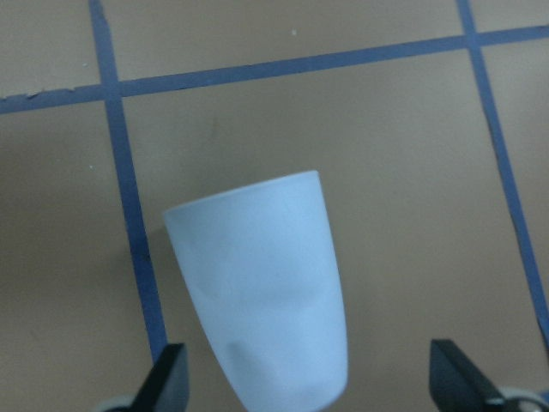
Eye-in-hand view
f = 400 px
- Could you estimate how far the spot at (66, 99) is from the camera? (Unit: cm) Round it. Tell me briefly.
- Looks like 23 centimetres.
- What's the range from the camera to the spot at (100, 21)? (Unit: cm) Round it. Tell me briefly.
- 24 centimetres from the camera.
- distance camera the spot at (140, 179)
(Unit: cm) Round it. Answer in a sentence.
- The camera is 23 centimetres from the spot at (140, 179).
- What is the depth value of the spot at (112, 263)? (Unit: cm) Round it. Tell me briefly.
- Roughly 22 centimetres.
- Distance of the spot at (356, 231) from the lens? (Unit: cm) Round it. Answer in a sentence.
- The spot at (356, 231) sits about 25 centimetres away.
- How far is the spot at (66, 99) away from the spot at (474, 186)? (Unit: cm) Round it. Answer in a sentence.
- That's roughly 26 centimetres.
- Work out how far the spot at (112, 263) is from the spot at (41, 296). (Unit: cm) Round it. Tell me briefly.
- Best guess: 4 centimetres.
